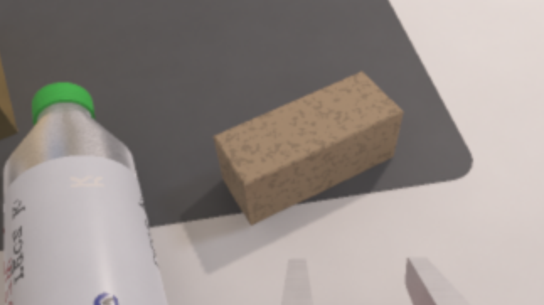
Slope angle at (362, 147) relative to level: 90 deg
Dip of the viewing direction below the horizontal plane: 51 deg
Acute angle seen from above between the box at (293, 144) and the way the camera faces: 66 deg
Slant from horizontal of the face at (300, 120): 0 deg
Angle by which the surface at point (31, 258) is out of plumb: 70 deg
